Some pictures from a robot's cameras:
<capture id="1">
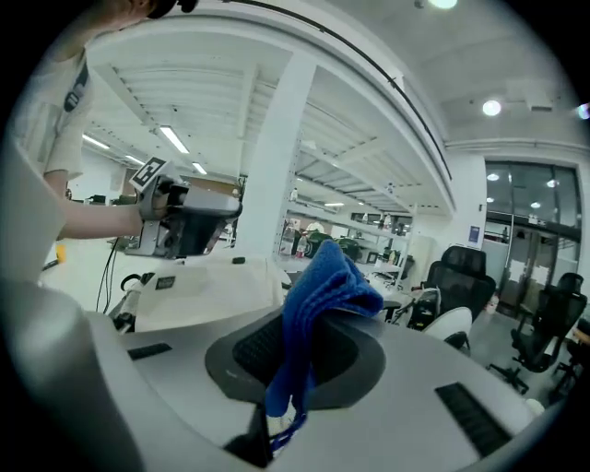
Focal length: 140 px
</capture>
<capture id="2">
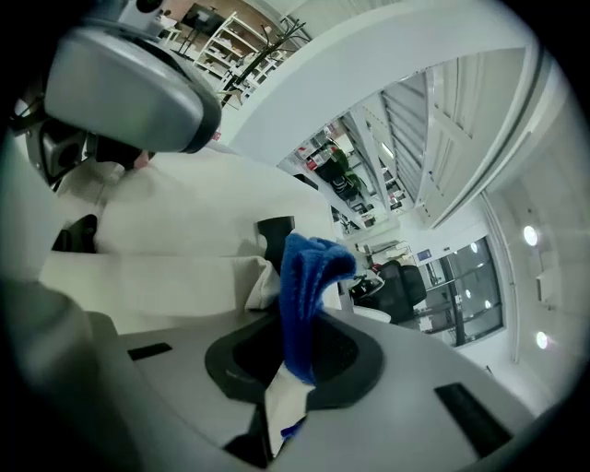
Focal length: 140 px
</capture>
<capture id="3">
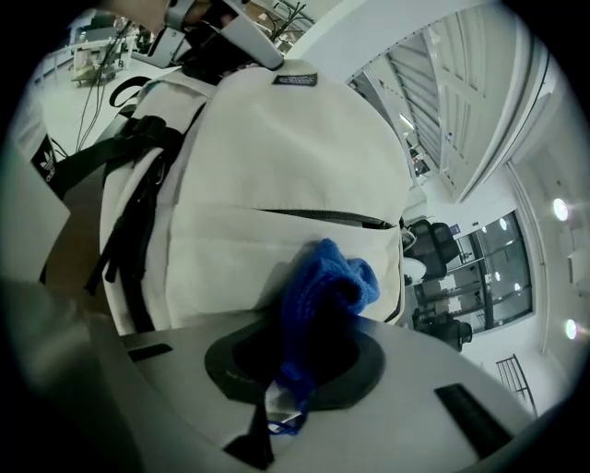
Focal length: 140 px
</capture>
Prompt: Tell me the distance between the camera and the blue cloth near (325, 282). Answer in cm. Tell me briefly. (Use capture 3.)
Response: The camera is 8.8 cm from the blue cloth near (325, 282).

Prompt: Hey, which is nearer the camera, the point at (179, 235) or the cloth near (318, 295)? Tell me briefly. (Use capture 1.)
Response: The cloth near (318, 295), by the look of it.

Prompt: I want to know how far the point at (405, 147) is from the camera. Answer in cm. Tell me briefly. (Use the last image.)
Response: Around 89.6 cm.

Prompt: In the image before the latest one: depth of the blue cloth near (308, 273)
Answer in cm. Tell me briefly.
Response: The depth is 8.6 cm.

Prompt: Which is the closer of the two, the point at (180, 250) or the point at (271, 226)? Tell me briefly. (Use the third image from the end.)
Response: The point at (180, 250).

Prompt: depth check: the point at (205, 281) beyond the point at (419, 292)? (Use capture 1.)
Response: no

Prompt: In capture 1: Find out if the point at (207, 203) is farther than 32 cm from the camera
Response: no

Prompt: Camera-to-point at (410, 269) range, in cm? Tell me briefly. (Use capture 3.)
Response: About 67.7 cm from the camera.

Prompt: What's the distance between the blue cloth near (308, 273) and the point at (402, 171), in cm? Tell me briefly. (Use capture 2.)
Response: Somewhere around 214.2 cm.

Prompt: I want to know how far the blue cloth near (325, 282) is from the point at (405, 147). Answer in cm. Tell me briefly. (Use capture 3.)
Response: roughly 144.9 cm

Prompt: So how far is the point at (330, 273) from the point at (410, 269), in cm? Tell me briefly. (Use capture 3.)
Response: Approximately 88.2 cm.

